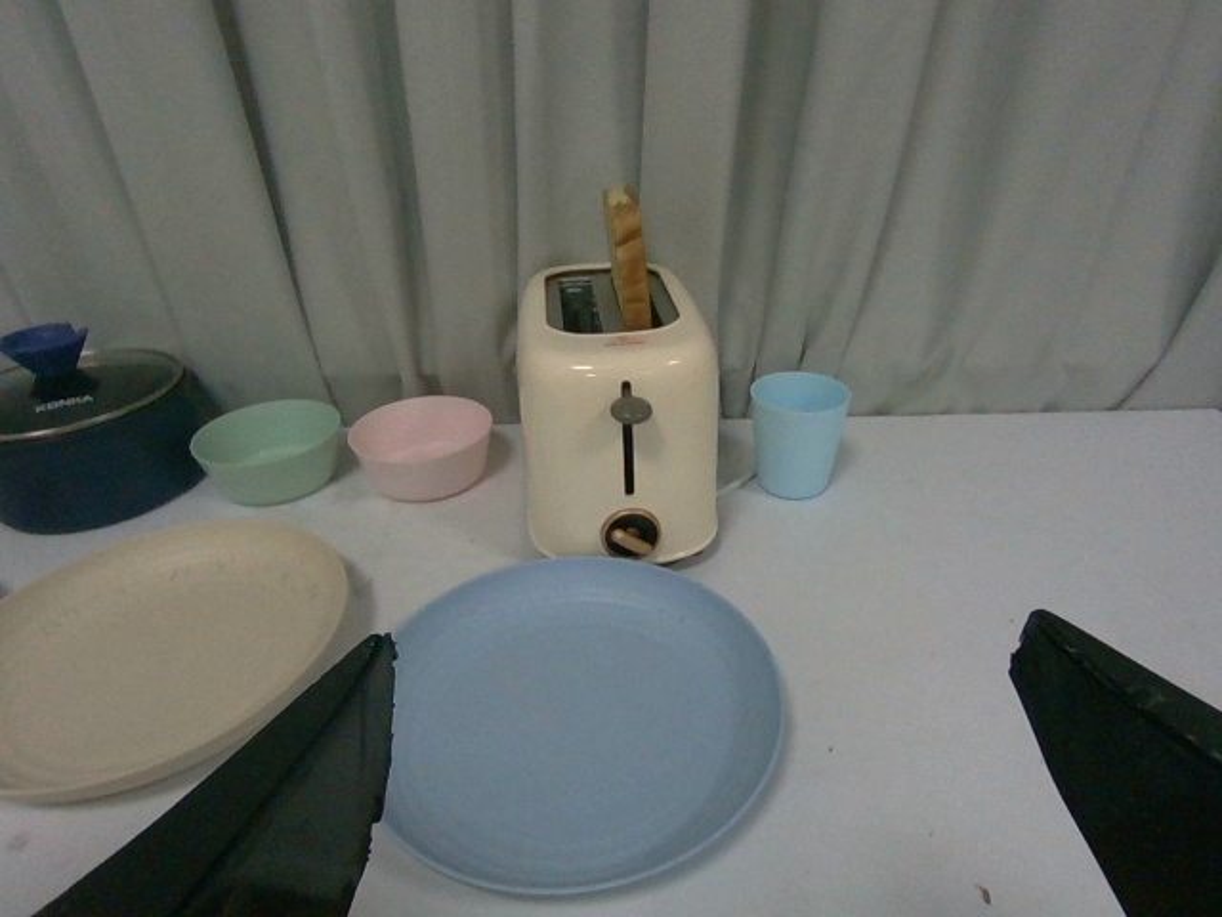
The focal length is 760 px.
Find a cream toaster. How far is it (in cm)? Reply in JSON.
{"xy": [621, 409], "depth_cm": 44.6}
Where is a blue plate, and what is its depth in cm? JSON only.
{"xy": [592, 705], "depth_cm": 42.0}
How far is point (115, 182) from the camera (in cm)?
59.0
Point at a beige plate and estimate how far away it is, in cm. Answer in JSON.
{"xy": [155, 650], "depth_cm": 46.5}
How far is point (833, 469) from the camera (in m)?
0.642
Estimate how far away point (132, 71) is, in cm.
53.9
